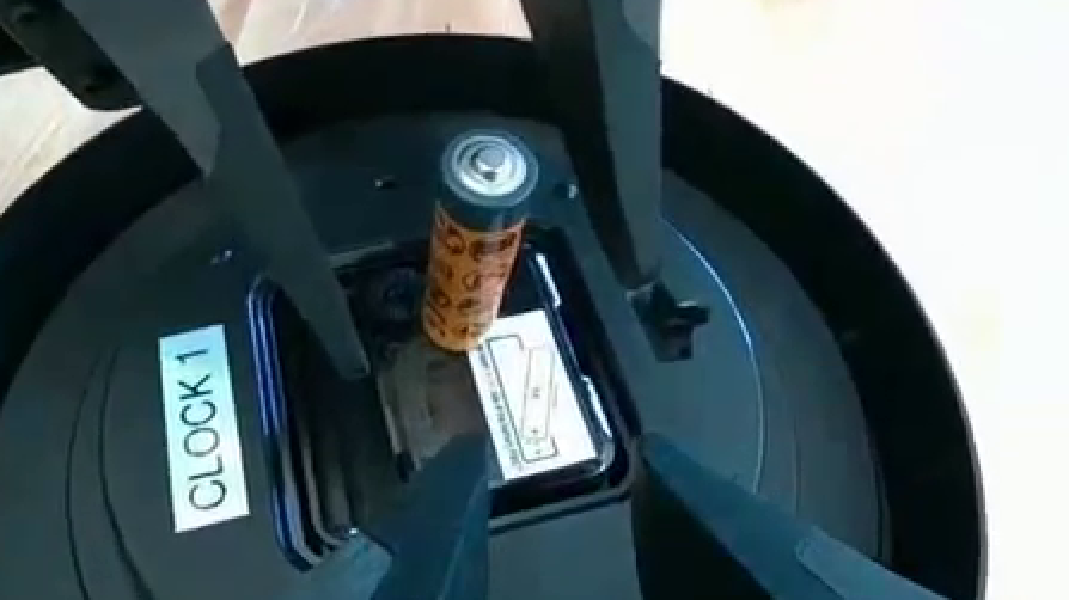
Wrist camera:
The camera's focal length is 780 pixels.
Q1. Tell me the distance between the camera and the battery. [inches]
A1. 4.8 inches

Q2. Is the breadth of the battery smaller than 1 inch? (Y/N)
A2. Y

Q3. I'm wondering how far the battery at (469, 254) is from the round clock at (96, 503). [inches]
A3. 3.2 inches

